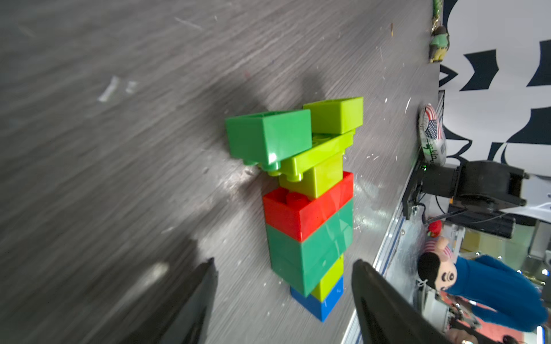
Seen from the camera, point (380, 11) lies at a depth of 20.3 cm.
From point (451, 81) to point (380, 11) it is 51.7 cm.
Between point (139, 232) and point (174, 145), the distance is 3.6 cm.
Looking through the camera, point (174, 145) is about 8.2 cm away.
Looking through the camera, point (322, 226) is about 12.1 cm away.
